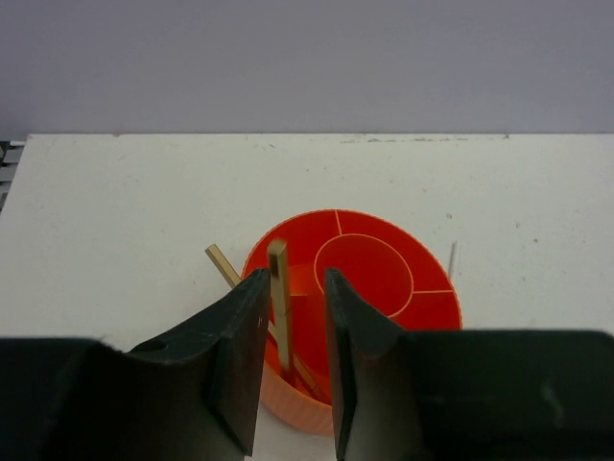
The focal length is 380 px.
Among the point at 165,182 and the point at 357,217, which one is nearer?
the point at 357,217

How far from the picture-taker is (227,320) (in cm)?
9.2

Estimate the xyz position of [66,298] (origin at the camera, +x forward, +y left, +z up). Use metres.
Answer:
(0.309, 0.203, -0.052)

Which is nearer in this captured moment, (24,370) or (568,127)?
(24,370)

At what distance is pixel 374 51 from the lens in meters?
0.440

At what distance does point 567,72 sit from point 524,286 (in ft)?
1.133

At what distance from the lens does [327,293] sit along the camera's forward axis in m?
0.122

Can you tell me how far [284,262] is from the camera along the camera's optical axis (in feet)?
0.526

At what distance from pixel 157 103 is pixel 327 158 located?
8.33 inches

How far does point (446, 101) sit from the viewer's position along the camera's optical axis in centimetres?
52.0

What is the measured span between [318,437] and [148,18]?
0.405 metres

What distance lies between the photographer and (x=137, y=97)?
0.418 meters

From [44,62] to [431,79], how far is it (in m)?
0.441

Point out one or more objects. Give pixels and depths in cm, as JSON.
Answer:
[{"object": "pale stick", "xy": [278, 274], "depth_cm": 16.0}]

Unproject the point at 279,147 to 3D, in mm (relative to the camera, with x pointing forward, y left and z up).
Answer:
(478, 38, 112)

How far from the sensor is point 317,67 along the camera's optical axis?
440 mm

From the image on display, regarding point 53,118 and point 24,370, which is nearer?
point 24,370

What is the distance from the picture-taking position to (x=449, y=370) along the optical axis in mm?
32
